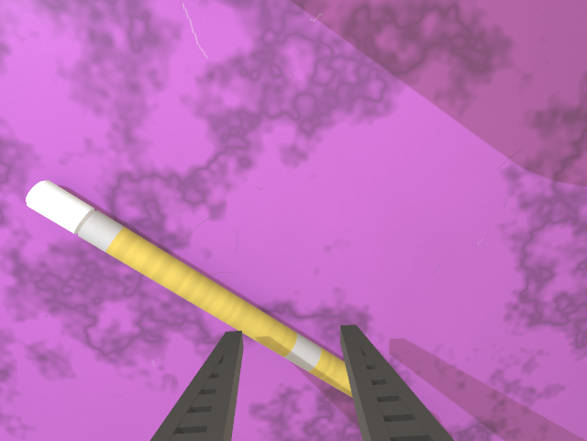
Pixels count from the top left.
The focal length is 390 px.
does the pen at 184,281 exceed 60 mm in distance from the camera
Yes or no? Yes.
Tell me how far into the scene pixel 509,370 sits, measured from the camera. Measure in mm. 131 mm.
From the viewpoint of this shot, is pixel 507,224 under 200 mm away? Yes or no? Yes.
